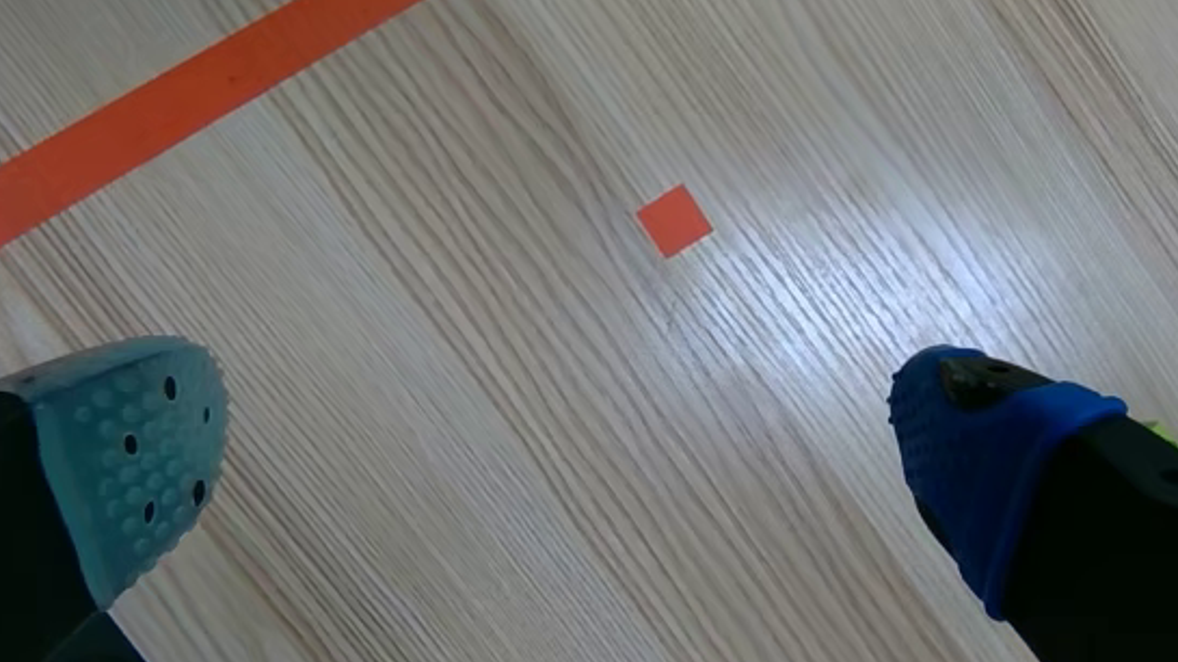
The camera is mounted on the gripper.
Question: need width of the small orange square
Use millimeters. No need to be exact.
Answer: around 20 millimeters

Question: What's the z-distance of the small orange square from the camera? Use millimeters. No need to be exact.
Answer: around 291 millimeters

